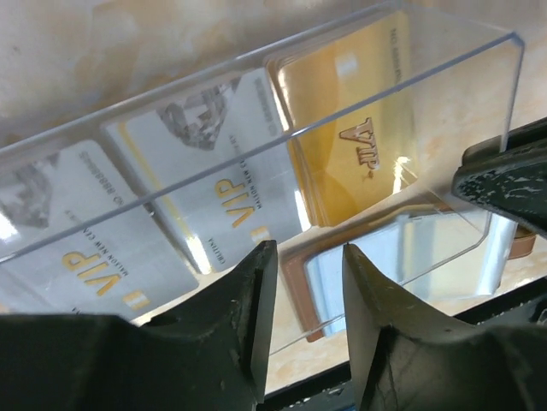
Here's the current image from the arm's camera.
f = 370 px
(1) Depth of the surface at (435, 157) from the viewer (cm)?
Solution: 20.5cm
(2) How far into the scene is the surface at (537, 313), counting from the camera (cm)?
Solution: 39.1cm
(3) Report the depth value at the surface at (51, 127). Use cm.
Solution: 14.1cm
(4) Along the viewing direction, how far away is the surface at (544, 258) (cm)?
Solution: 32.6cm
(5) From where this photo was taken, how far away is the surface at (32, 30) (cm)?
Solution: 12.2cm
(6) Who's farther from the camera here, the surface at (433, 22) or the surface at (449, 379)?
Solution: the surface at (433, 22)
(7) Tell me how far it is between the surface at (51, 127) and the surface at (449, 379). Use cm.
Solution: 15.0cm
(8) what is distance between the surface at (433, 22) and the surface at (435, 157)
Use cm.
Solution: 7.6cm
